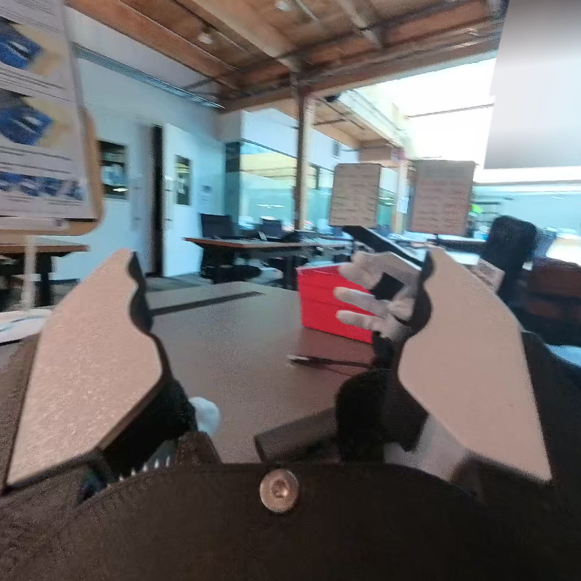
How far back from the lens is the surface at (70, 123)?
a) 0.33 m b) 0.21 m c) 0.51 m
c) 0.51 m
How far away from the viewer does the surface at (313, 85) sit?
a) 4.66 m b) 8.48 m
a) 4.66 m
Which is further into the scene, the surface at (555, 262) or the surface at (464, 10)?
a) the surface at (464, 10) b) the surface at (555, 262)
a) the surface at (464, 10)
Tell me which of the surface at (209, 368) and the surface at (421, 230) sits nearer to the lens.
a) the surface at (209, 368) b) the surface at (421, 230)
a) the surface at (209, 368)
please estimate depth for the surface at (334, 311)
a) 0.26 m b) 0.54 m
b) 0.54 m
